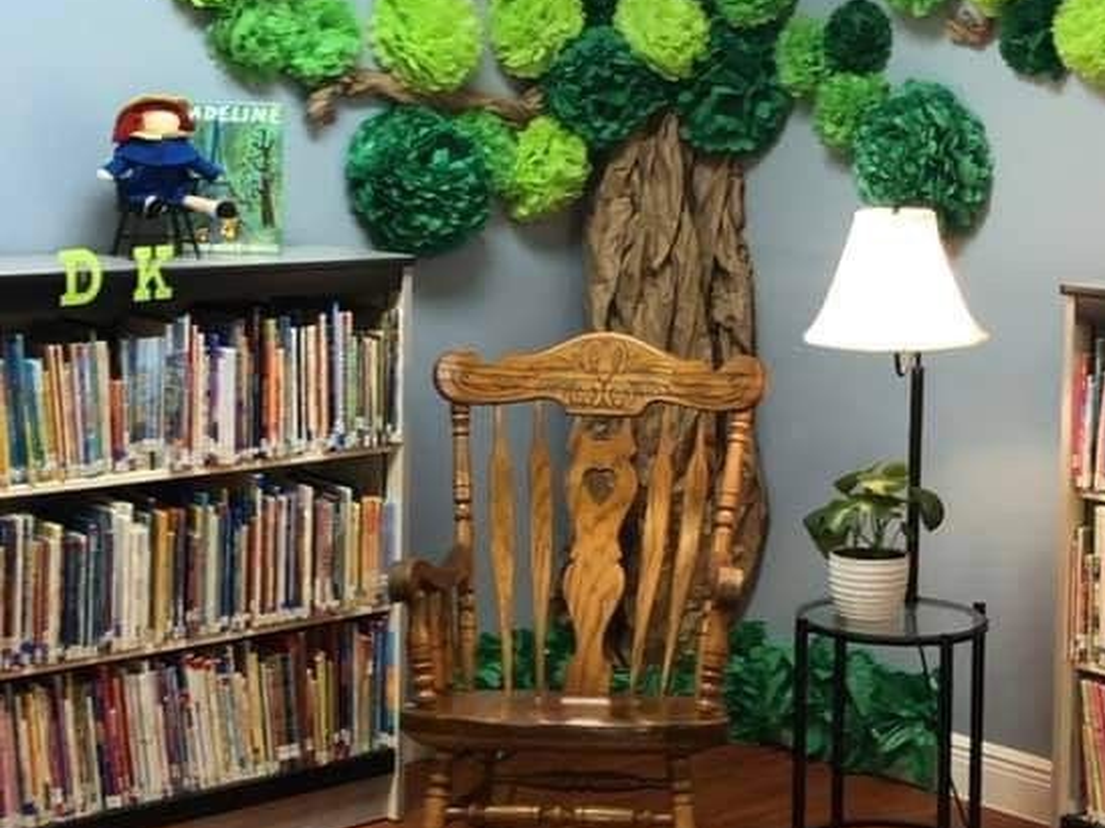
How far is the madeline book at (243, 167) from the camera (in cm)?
448.4
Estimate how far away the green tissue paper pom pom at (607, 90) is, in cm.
502.7
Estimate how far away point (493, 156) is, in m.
4.96
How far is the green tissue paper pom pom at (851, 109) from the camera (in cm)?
487.5
